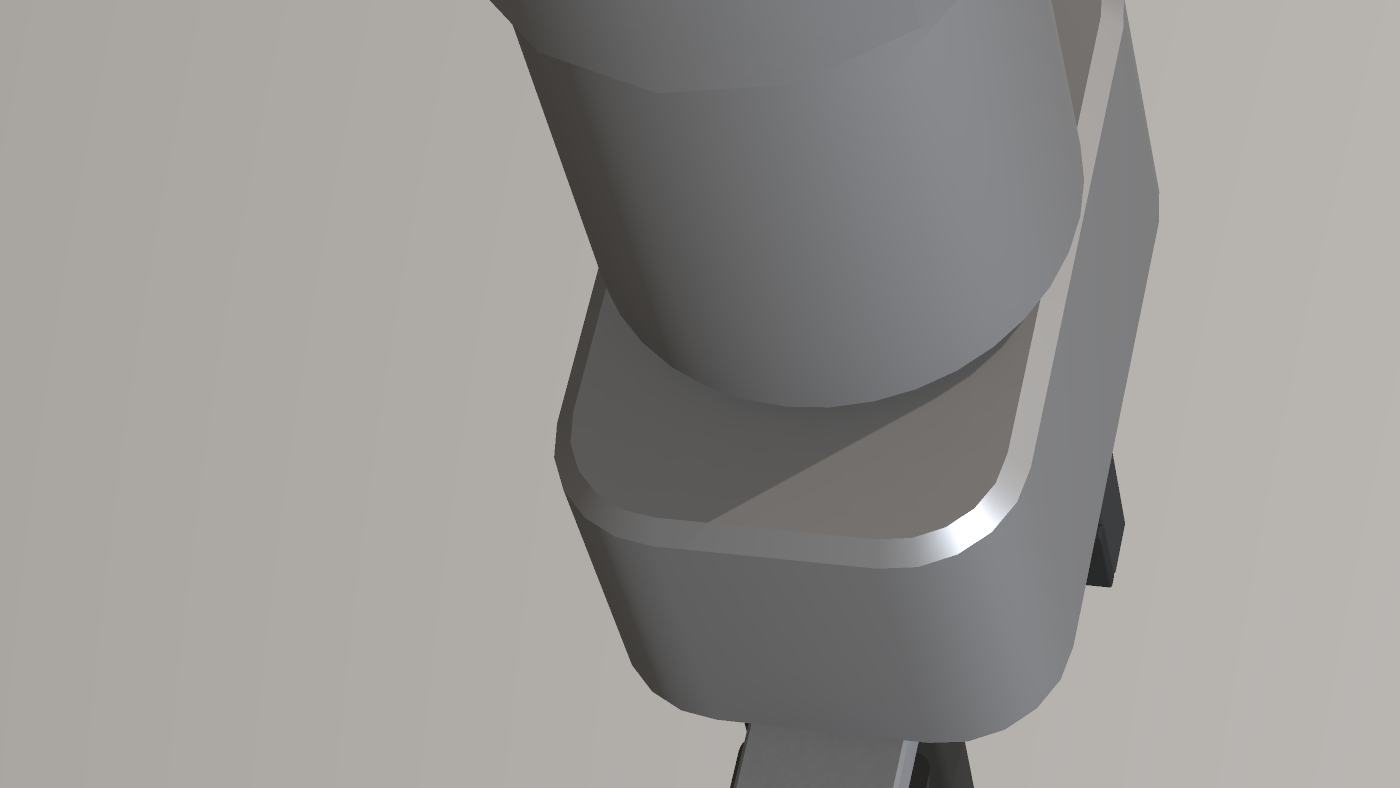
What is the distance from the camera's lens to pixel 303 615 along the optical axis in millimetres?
1741

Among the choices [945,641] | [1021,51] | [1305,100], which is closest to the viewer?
[1021,51]

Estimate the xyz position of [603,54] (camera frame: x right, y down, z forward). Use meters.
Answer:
(-0.010, -0.034, 0.507)

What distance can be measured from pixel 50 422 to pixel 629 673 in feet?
0.73

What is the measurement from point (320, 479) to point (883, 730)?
3.829 feet

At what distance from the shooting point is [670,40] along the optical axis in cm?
50.0

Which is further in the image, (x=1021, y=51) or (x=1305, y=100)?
(x=1305, y=100)

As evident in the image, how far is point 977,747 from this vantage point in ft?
5.69

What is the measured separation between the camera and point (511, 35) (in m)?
1.76

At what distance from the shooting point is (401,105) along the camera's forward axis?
69.38 inches

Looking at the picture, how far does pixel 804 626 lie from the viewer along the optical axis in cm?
57.1

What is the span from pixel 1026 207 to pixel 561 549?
119.8 centimetres

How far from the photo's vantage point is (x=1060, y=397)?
1.877 feet

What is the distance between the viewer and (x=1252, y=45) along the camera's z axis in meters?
1.76

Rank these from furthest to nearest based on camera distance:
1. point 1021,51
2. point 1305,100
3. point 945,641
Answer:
point 1305,100
point 945,641
point 1021,51

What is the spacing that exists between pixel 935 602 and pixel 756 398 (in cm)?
3.1

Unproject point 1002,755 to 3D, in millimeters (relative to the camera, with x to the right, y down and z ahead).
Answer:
(105, 126, 1735)

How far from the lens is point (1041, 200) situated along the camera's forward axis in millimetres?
554

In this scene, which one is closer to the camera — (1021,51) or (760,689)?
(1021,51)

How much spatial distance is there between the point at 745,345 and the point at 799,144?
41mm

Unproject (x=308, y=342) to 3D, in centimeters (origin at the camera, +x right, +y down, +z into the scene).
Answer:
(-13.7, -1.8, 175.2)

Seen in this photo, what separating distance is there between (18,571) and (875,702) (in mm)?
1188

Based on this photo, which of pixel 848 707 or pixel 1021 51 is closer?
pixel 1021 51
